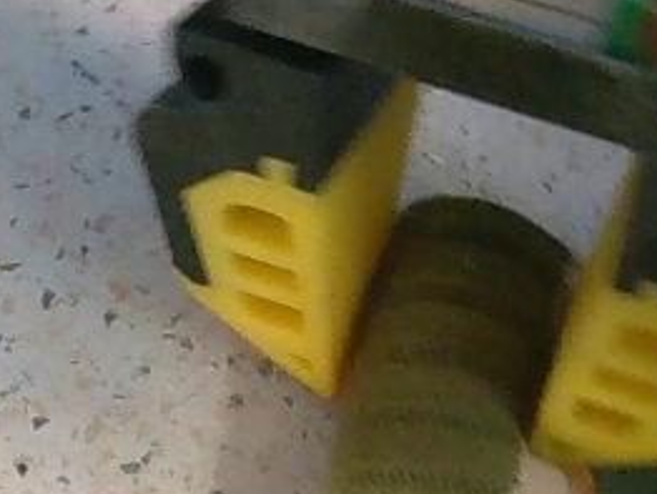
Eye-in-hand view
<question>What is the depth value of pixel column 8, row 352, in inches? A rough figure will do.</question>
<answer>7 inches</answer>
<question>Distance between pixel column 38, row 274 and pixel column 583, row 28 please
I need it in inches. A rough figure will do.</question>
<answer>5 inches</answer>
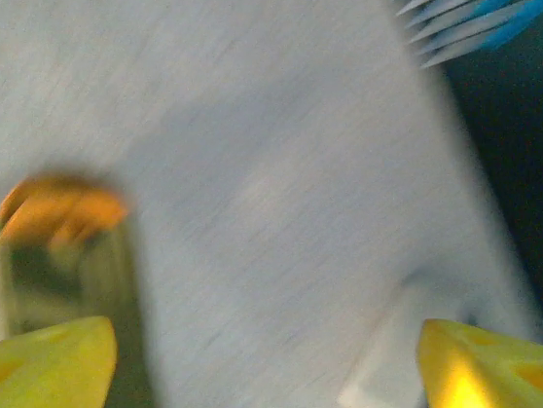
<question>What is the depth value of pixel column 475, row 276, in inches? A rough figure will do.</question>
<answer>21 inches</answer>
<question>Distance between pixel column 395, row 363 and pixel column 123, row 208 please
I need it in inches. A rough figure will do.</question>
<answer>12 inches</answer>
